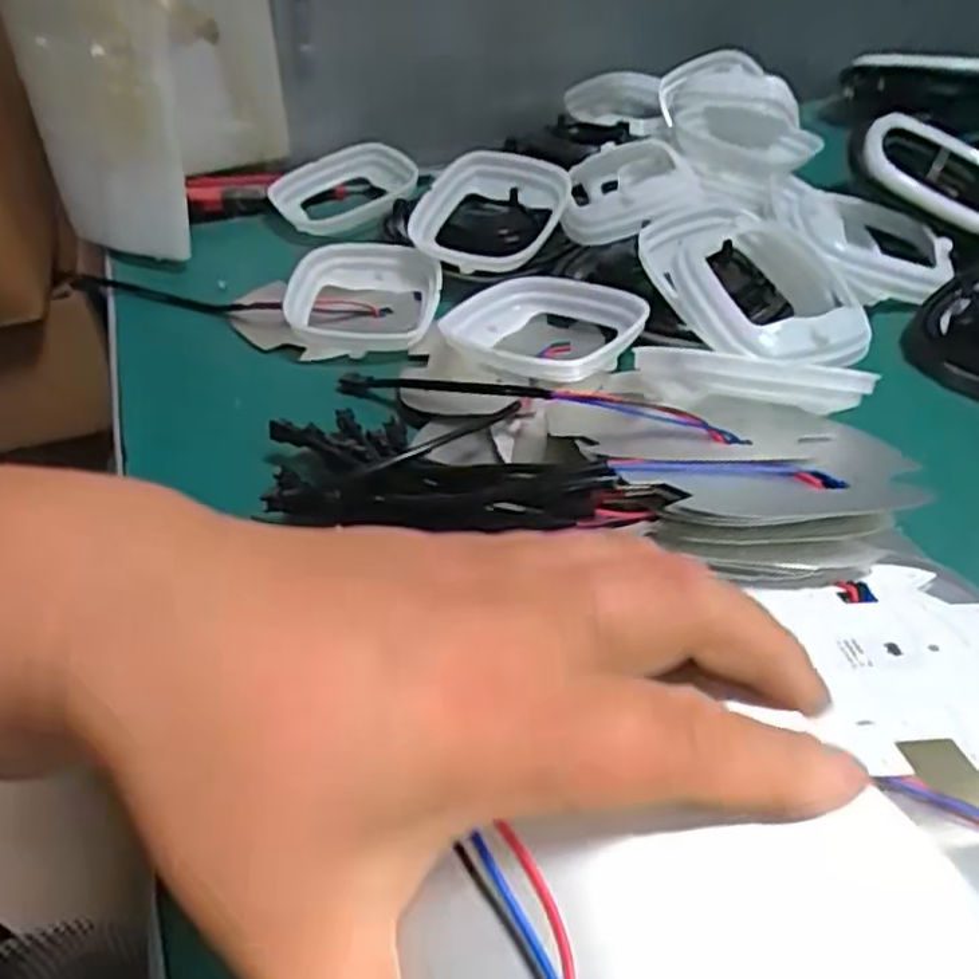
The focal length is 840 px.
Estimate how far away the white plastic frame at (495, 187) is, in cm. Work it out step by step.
Edge pixels: (411, 212), (564, 211)
Real span ≈ 9.7 cm
Span in the image = √((564 - 411)² + (212 - 211)²) = 153 px
Distance from the camera = focal length · real span / span in the image = 840 · 9.7 / 153 = 53.3 cm
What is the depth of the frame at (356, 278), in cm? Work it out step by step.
Edge pixels: (282, 300), (440, 300)
Real span ≈ 9.5 cm
Span in the image = 440 - 282 = 158 px
Distance from the camera = focal length · real span / span in the image = 840 · 9.5 / 158 = 50.5 cm
